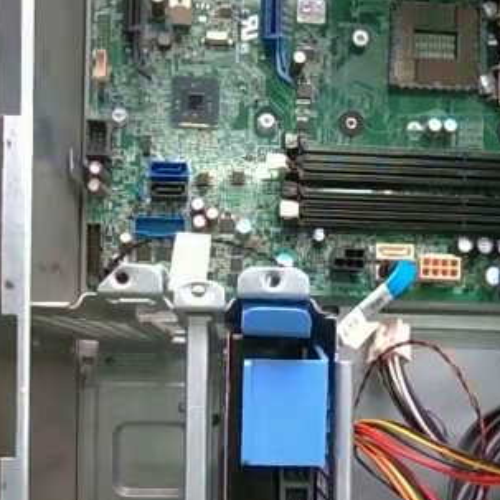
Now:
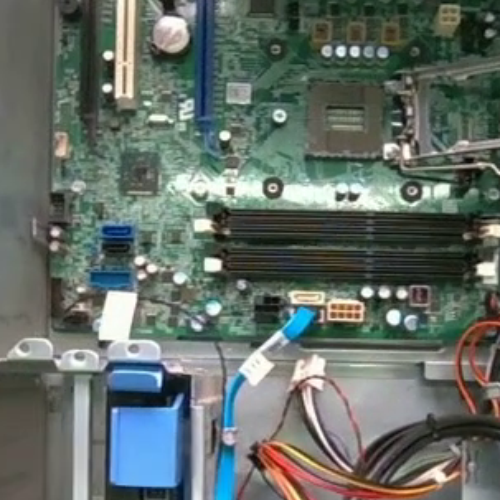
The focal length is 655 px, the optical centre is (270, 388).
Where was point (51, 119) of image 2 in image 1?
[87, 34]
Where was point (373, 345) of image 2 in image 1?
[460, 311]
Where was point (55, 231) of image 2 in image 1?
[94, 167]
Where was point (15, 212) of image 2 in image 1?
[53, 140]
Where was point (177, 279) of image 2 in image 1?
[240, 228]
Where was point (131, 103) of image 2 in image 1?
[186, 16]
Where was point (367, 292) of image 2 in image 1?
[465, 246]
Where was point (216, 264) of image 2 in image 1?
[294, 208]
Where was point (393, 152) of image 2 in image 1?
[489, 85]
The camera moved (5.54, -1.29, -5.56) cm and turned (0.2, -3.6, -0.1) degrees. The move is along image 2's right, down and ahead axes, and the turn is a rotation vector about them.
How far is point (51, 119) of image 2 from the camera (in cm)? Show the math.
Same point in image 1: (87, 34)
Lens distortion: small
Corrected for the turn = (87, 34) rotated by (-0.2, 3.6, 0.1) degrees = (132, 42)
Disparity in x = 132 − 51 = 81 px
Pixels from centre = 132 − 270 = -138 px
Depth = (focal length × move right − pixels from centre × move ahead) ÷ disparity = (655 × 5.54 − (-138) × (-5.56)) ÷ 81 = (3628.7 − 767.28) ÷ 81 = 2861.42 ÷ 81 = 35.3 cm
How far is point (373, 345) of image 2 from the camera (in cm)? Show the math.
Same point in image 1: (460, 311)
Lens distortion: small
Corrected for the turn = (460, 311) rotated by (-0.2, 3.6, 0.1) degrees = (506, 312)
Disparity in x = 506 − 373 = 133 px
Pixels from centre = 506 − 270 = 236 px
Depth = (focal length × move right − pixels from centre × move ahead) ÷ disparity = (655 × 5.54 − 236 × (-5.56)) ÷ 133 = (3628.7 − (-1312.16)) ÷ 133 = 4940.86 ÷ 133 = 37.1 cm
